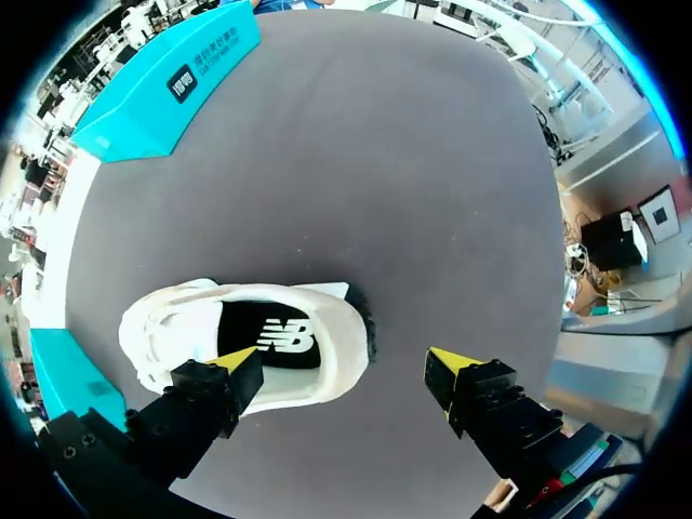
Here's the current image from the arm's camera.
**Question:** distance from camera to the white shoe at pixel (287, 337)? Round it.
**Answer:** Maybe 18 centimeters.

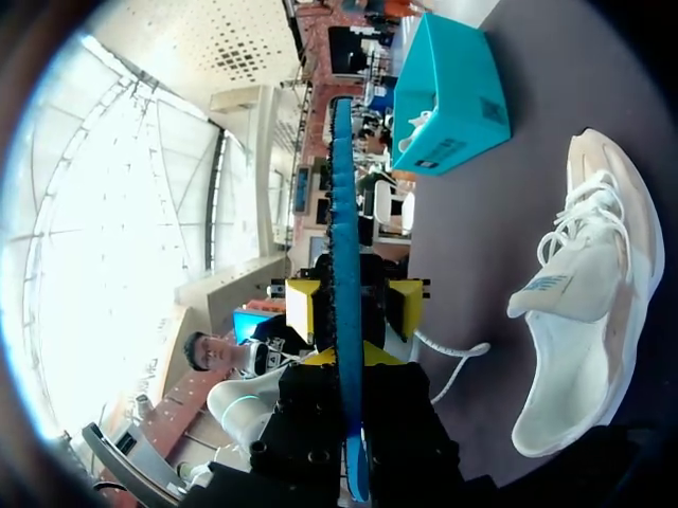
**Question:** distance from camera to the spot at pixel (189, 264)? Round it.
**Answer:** Maybe 609 centimeters.

